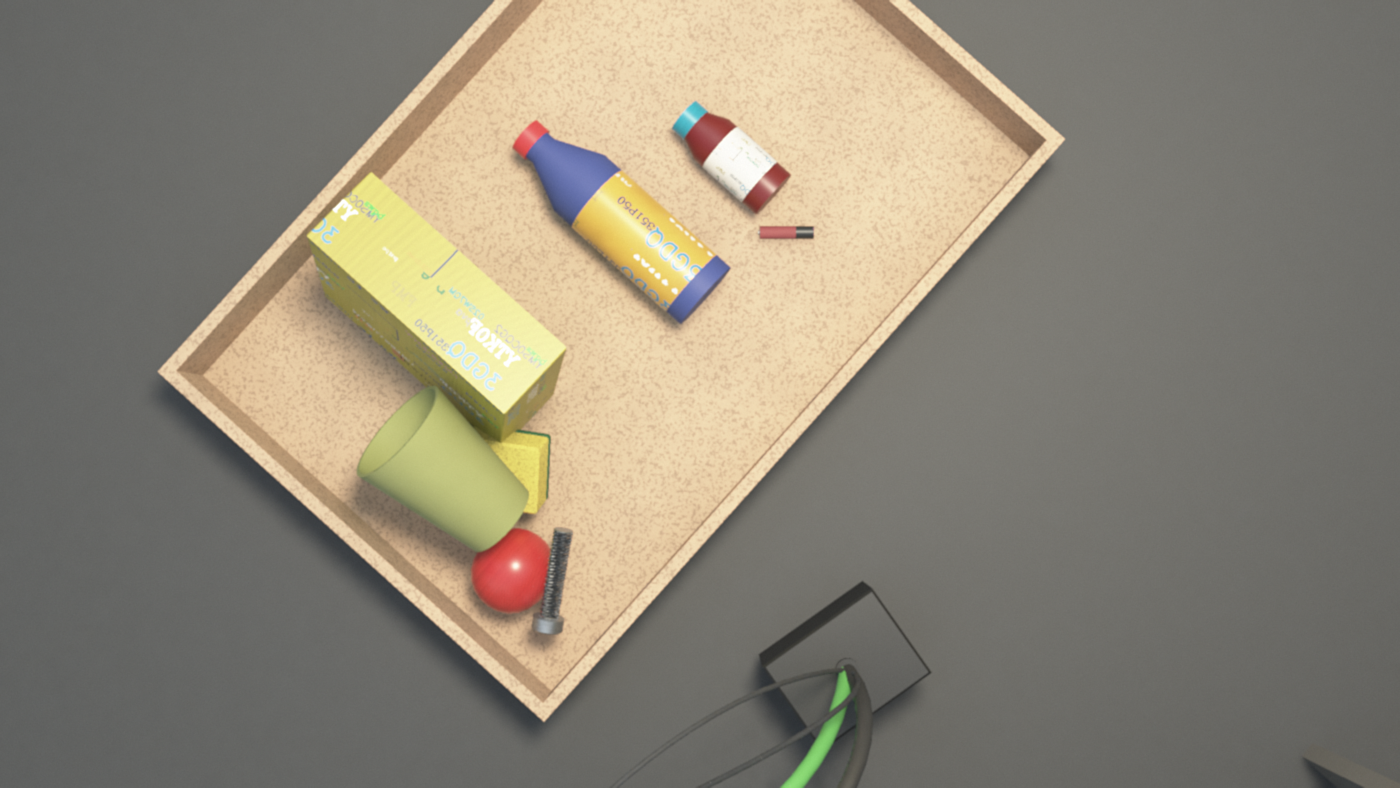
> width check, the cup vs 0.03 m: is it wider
Yes.
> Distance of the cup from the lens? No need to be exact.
Approximately 1.3 m.
